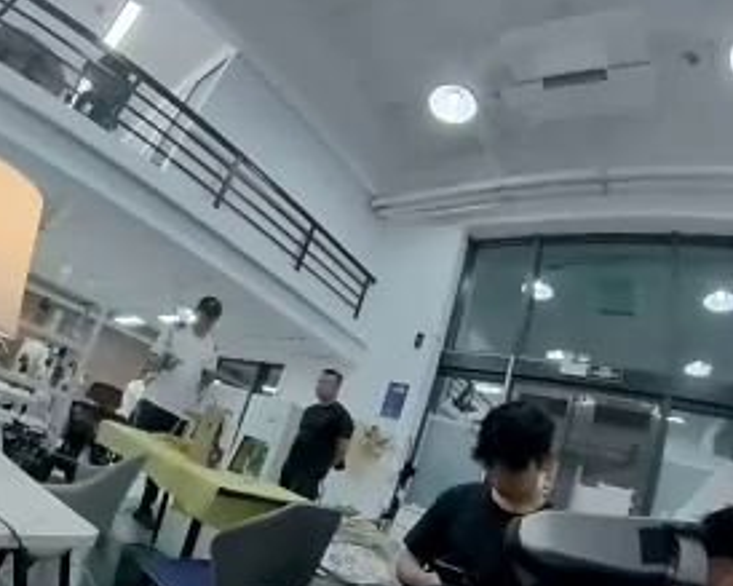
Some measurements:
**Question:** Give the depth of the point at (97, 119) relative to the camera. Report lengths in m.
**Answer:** Estimated at 3.157 m.

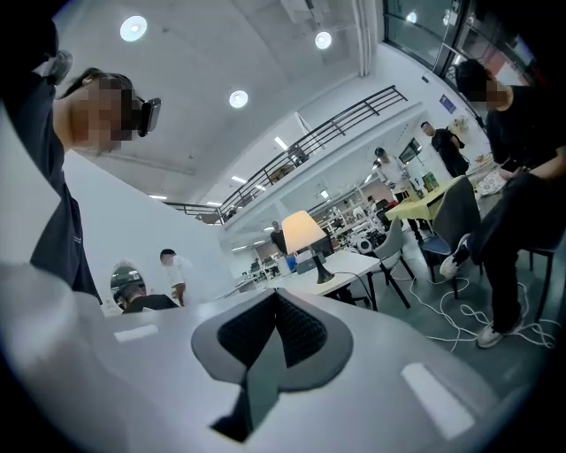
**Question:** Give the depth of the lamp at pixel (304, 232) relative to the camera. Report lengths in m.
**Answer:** Estimated at 0.593 m.

